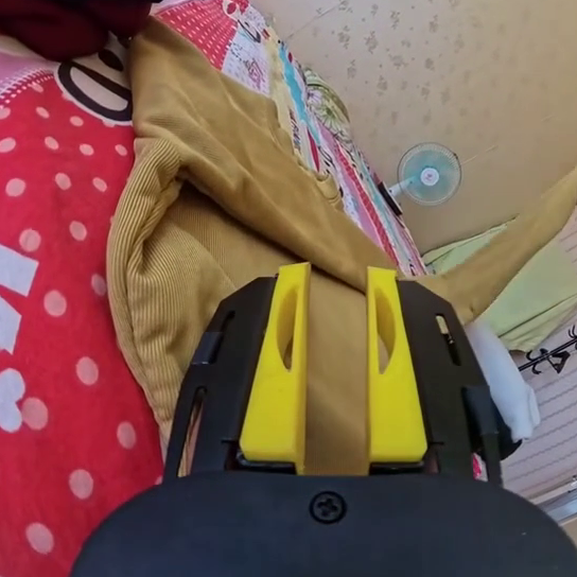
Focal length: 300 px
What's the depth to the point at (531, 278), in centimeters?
~200.4 cm
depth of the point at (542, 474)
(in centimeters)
~162.1 cm
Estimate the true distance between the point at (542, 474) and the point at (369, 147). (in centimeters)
~298.0 cm
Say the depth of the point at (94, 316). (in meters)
~0.096 m
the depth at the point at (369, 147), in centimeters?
~175.3 cm
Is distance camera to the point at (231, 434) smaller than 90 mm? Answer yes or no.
Yes
